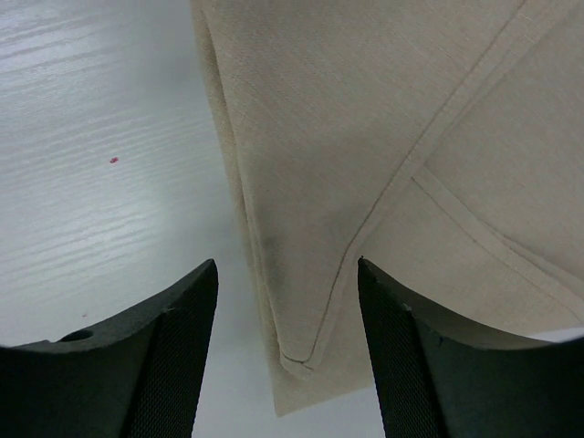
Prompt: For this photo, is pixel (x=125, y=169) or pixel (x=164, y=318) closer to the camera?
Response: Pixel (x=164, y=318)

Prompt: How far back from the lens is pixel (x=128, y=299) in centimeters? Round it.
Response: About 19 cm

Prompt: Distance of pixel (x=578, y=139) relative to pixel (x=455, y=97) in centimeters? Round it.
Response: About 10 cm

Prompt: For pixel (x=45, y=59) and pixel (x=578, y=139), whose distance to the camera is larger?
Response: Pixel (x=578, y=139)

